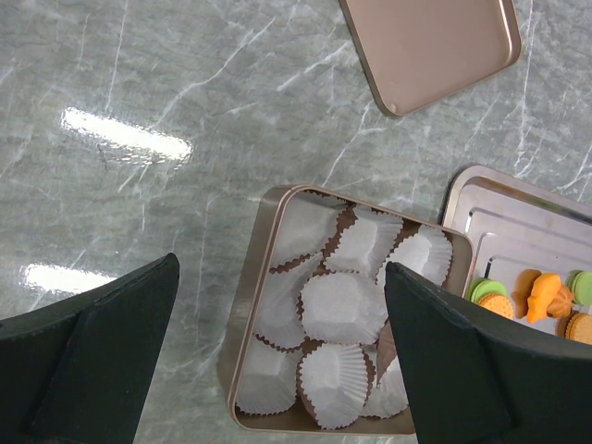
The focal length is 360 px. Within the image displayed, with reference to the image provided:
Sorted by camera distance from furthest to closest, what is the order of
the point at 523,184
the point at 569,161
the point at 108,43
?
the point at 569,161 → the point at 523,184 → the point at 108,43

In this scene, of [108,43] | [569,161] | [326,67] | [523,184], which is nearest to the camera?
[108,43]

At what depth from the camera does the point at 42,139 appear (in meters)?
0.248

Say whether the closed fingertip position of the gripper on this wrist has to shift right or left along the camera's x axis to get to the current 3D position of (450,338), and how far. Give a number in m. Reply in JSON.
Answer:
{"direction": "right", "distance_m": 0.043}

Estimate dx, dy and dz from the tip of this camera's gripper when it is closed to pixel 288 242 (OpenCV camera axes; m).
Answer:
(0.000, -0.002, 0.161)

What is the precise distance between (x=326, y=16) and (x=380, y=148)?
4.93 inches

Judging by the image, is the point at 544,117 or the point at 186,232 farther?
the point at 544,117

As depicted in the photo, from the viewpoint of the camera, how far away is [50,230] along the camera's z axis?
25.6 cm

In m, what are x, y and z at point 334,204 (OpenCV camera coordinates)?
(0.034, -0.017, 0.311)

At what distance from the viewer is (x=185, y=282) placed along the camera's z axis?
0.291 meters

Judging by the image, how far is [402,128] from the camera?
34.8 cm

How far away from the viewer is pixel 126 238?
0.896 ft

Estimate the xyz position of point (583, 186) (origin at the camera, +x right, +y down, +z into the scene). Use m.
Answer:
(0.360, -0.047, 0.446)

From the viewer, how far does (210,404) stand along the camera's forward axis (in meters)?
0.308

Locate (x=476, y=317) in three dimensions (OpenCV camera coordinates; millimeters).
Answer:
(44, 23, 88)

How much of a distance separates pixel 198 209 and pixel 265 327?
0.109m

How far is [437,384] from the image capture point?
0.094 m

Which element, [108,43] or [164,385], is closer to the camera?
[108,43]

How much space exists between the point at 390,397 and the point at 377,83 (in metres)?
0.295

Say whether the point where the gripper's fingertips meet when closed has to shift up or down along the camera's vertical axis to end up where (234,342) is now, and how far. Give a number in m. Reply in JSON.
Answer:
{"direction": "down", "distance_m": 0.073}

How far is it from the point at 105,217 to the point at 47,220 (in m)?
0.038

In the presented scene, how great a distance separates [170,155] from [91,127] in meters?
0.057

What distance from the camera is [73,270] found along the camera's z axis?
0.863 ft

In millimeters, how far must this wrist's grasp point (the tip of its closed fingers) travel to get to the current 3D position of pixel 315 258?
153

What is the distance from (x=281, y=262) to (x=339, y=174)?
0.325 ft

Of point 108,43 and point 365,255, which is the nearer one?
point 108,43

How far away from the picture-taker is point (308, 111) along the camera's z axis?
1.029 ft
